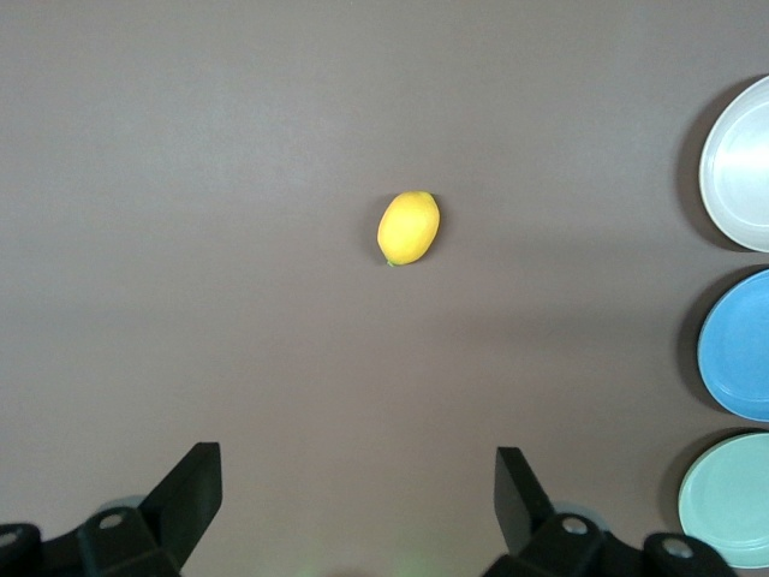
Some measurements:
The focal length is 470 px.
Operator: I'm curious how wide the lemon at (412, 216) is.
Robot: 2.5 inches
